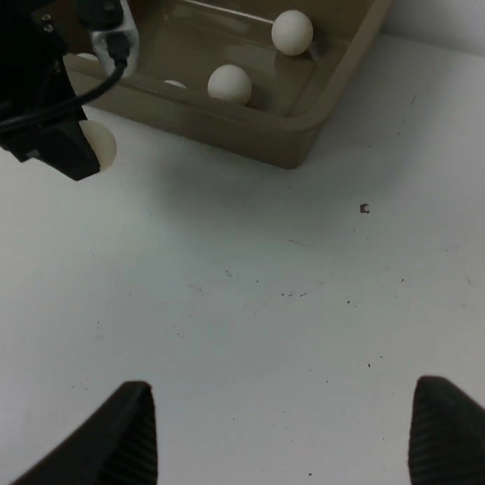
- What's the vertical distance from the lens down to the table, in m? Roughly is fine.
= 0.44
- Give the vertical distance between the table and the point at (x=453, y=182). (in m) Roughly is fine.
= 0.00
